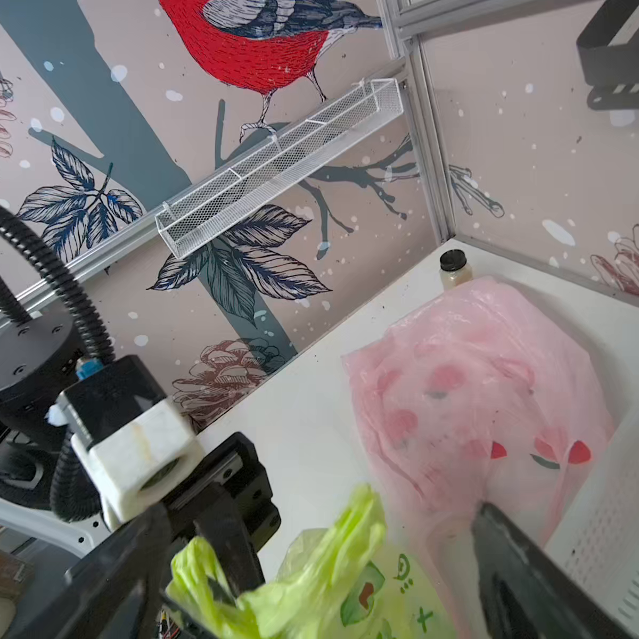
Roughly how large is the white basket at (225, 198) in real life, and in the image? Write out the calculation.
Real size ≈ 45.7 cm
Edge pixels: (163, 237), (397, 83)
Size in the image = √((397 − 163)² + (237 − 83)²) = 280 px
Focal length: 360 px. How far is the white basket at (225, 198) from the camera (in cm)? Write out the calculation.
Distance from the camera = focal length × real size ÷ size in the image = 360 × 45.7 ÷ 280 = 58.8 cm
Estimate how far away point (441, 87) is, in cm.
68.5
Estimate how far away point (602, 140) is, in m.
0.510
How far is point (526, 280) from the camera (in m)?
0.659
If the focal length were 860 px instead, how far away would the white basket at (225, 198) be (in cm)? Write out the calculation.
Distance from the camera = focal length × real size ÷ size in the image = 860 × 45.7 ÷ 280 = 140.4 cm
